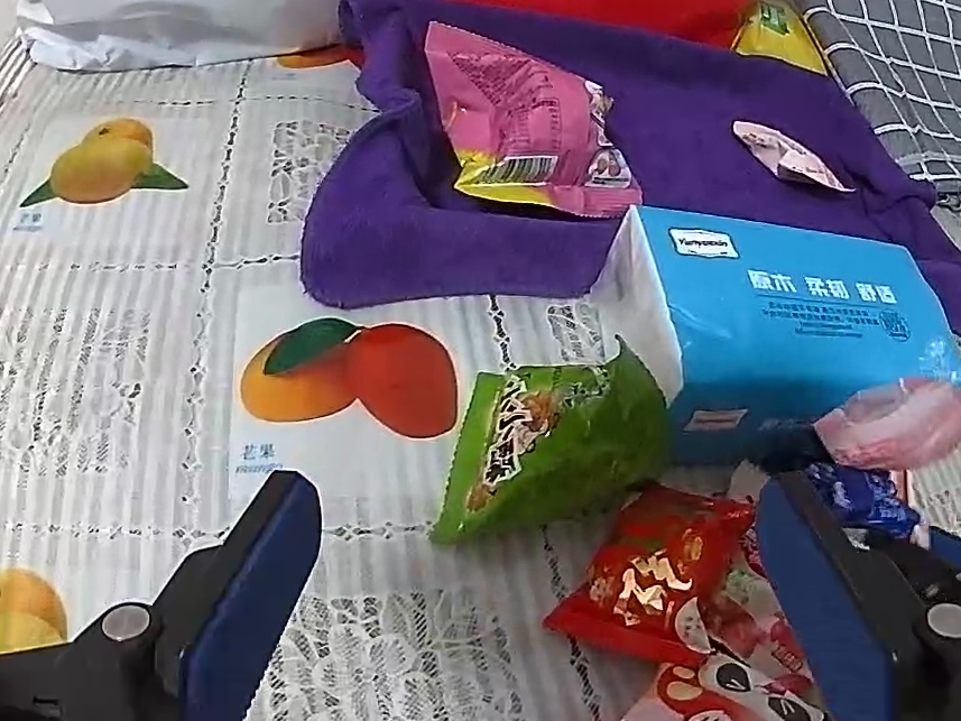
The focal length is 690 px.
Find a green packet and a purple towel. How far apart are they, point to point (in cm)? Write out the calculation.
Green packet: pixel (553, 453), depth ≈ 20.9 cm
Purple towel: pixel (687, 150), depth ≈ 41.3 cm
Gap across the image ≈ 16.5 cm
Depth gap = 41.3 − 20.9 = 20.4 cm
Total distance = √(gap across the image² + depth gap²) = √(16.5² + 20.4²) = 26.2 cm
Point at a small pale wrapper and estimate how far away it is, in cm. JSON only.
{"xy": [788, 156], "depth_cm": 40.5}
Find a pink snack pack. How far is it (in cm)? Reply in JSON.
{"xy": [519, 117], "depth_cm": 30.8}
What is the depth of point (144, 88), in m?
0.337
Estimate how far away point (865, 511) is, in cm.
23.4
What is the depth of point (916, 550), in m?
0.222
